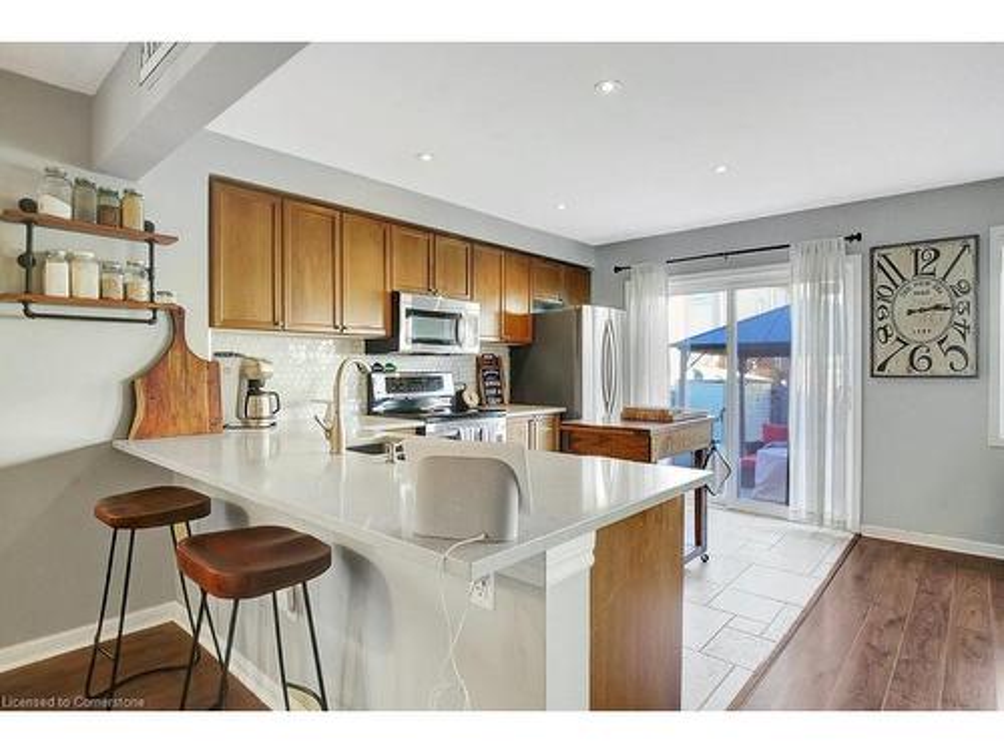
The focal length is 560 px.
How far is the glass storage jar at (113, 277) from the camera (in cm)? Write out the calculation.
Endpoints: (112, 261), (112, 299)
Real size ≈ 16.7 cm
Size in the image = 299 - 261 = 38 px
Depth = focal length * real size / size in the image = 560 * 16.7 / 38 = 246.1 cm
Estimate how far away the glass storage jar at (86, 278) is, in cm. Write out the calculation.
Endpoints: (84, 251), (84, 298)
Real size ≈ 19.6 cm
Size in the image = 298 - 251 = 47 px
Depth = focal length * real size / size in the image = 560 * 19.6 / 47 = 233.5 cm
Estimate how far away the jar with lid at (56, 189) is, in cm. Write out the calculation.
Endpoints: (54, 166), (54, 216)
Real size ≈ 20.2 cm
Size in the image = 216 - 166 = 50 px
Depth = focal length * real size / size in the image = 560 * 20.2 / 50 = 226.2 cm
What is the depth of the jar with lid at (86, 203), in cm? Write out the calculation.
Endpoints: (84, 178), (83, 222)
Real size ≈ 18.7 cm
Size in the image = sqrt((84 - 83)^2 + (222 - 178)^2) = 44 px
Depth = focal length * real size / size in the image = 560 * 18.7 / 44 = 238.0 cm
